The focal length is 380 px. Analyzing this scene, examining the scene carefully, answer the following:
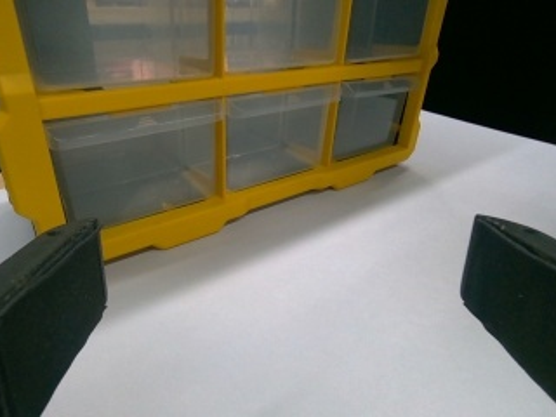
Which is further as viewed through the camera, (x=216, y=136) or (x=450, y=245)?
(x=450, y=245)

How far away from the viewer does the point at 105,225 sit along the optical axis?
0.26 metres

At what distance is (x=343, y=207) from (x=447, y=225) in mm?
90

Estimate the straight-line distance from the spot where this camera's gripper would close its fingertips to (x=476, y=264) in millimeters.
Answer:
52

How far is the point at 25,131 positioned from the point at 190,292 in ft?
0.44

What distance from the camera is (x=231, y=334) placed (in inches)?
8.52

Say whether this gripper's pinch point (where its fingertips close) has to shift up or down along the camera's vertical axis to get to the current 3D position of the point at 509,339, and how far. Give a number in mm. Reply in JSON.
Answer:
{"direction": "down", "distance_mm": 20}

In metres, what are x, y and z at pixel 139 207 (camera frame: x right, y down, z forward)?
(-0.102, -0.001, 0.270)

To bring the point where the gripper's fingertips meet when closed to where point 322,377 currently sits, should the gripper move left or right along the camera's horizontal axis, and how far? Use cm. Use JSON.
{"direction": "right", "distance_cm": 2.3}

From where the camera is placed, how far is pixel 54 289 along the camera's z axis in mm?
68

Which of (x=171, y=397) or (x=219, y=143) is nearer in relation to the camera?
(x=171, y=397)

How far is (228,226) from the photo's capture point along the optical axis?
31.7 centimetres

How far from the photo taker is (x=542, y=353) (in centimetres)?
7.7

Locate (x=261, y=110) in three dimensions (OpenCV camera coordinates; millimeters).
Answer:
(-13, -75, 288)

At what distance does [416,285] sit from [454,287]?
26mm

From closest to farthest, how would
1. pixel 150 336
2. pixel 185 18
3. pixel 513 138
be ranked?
1. pixel 150 336
2. pixel 185 18
3. pixel 513 138

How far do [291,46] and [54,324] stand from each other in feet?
0.91

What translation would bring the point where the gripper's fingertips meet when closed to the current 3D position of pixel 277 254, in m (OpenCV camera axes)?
(0.000, 0.027, 0.174)

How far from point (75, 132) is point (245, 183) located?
0.492 feet

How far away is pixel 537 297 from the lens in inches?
3.06

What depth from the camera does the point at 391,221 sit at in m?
0.34

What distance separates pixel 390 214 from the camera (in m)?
0.35

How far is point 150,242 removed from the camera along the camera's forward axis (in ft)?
0.89

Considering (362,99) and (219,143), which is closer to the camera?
(219,143)

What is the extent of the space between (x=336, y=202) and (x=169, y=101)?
0.624 ft

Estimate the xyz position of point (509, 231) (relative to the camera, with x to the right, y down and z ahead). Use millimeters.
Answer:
(50, 5, 86)

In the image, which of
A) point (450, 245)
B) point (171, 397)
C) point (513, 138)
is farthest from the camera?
point (513, 138)
